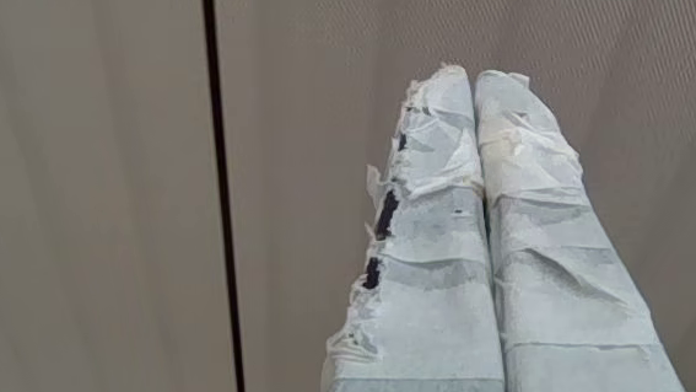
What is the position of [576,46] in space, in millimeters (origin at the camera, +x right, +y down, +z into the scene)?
(86, -56, 290)

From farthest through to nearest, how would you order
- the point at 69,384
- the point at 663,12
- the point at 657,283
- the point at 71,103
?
the point at 69,384 → the point at 657,283 → the point at 71,103 → the point at 663,12

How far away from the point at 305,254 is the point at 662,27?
194 mm

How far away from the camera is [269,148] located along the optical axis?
33.7 centimetres

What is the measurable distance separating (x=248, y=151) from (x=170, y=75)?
1.88 inches

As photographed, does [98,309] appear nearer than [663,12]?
No

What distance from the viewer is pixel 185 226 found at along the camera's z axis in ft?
1.232

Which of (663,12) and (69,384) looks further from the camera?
(69,384)

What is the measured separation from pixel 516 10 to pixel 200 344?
0.264 meters

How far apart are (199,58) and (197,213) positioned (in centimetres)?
8.7

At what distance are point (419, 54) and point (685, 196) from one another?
142 millimetres

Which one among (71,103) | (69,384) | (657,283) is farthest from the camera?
(69,384)

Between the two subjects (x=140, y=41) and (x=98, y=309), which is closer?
(x=140, y=41)

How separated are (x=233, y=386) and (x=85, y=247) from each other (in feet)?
0.452

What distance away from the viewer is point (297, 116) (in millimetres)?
324

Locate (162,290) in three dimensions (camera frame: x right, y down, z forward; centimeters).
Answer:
(-9.2, 4.7, 41.3)

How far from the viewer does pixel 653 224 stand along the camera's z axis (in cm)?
35.8

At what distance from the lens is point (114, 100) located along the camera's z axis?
32.3cm

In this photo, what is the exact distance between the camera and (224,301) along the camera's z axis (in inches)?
16.44

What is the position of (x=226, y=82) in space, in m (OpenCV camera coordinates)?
(-0.047, -0.045, 0.313)

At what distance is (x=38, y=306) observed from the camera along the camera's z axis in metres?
0.430

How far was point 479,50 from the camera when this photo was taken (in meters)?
0.295

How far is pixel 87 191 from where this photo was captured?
0.363 metres
